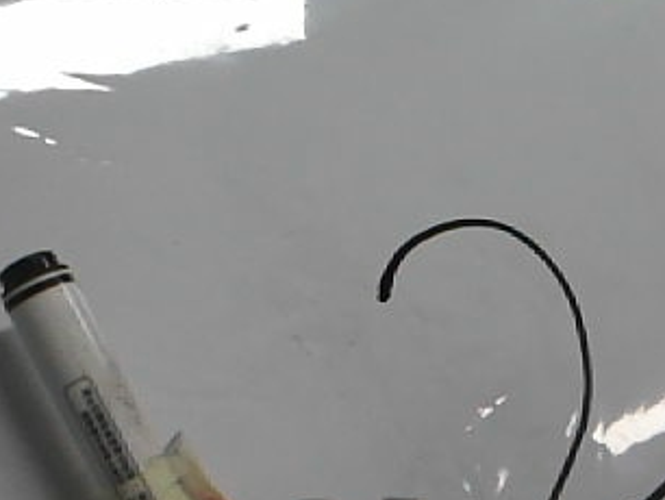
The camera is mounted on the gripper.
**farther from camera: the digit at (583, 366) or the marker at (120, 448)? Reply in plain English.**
Depth comparison of the digit at (583, 366) and the marker at (120, 448): the farther is the digit.

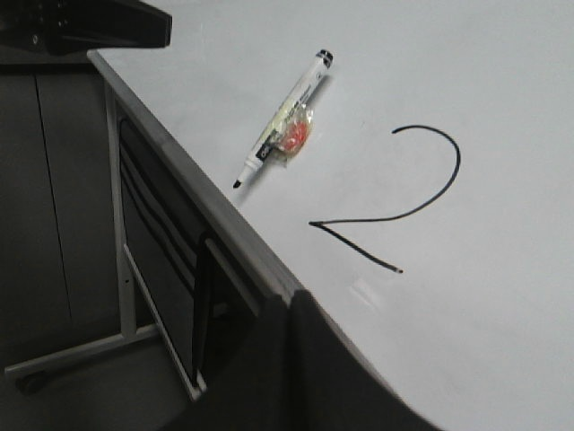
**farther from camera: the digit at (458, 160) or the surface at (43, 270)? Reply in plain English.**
Depth comparison of the digit at (458, 160) and the surface at (43, 270): the farther is the surface at (43, 270).

